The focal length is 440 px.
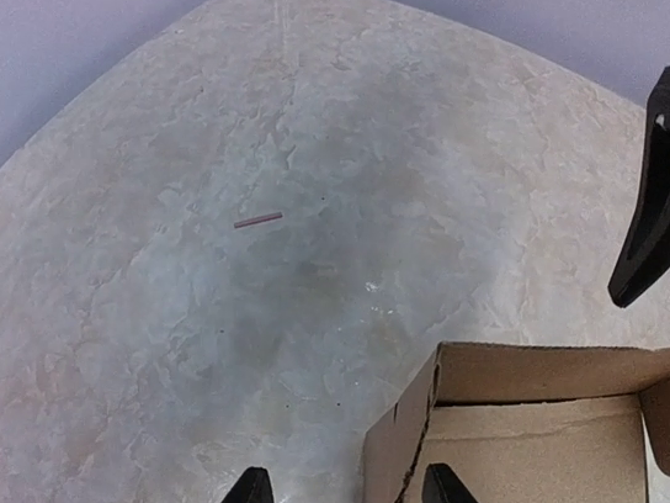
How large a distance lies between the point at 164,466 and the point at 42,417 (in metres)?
0.10

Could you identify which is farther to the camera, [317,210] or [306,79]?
[306,79]

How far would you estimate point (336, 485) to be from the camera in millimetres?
222

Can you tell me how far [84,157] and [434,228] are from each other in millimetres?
312

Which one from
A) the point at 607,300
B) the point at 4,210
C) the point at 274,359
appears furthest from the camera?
the point at 4,210

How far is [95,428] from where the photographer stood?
9.06 inches

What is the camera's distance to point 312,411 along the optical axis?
245 millimetres

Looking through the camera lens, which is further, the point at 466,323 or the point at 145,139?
the point at 145,139

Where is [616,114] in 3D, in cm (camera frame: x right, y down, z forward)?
(32.1, -16.1, 41.1)

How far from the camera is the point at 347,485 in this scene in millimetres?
222

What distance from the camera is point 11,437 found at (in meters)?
0.22

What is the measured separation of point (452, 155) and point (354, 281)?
0.15 m

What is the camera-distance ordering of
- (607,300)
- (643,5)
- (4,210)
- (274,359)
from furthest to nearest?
(643,5)
(4,210)
(607,300)
(274,359)

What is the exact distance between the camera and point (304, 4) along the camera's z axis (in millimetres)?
491

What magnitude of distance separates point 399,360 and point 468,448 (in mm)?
125

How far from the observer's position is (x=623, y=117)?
408 mm

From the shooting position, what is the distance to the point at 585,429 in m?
0.14

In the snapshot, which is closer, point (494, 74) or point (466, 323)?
point (466, 323)

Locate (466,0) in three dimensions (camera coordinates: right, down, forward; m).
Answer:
(0.176, -0.342, 0.507)

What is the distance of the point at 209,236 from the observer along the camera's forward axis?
12.04 inches

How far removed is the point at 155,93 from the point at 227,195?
16.6 centimetres

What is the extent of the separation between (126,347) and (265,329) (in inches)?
3.75

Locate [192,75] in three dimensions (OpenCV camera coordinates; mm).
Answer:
(-146, -181, 407)
